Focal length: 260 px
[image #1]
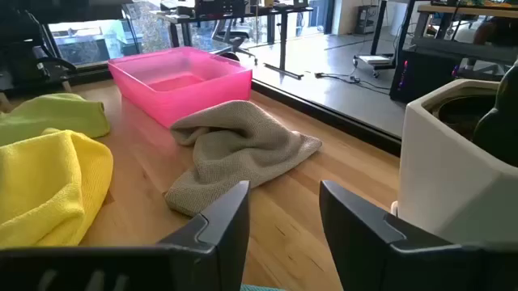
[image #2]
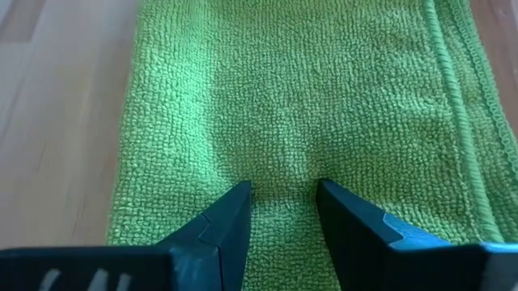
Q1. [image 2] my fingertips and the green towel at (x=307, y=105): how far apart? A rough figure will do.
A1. Around 4 centimeters to the green towel at (x=307, y=105).

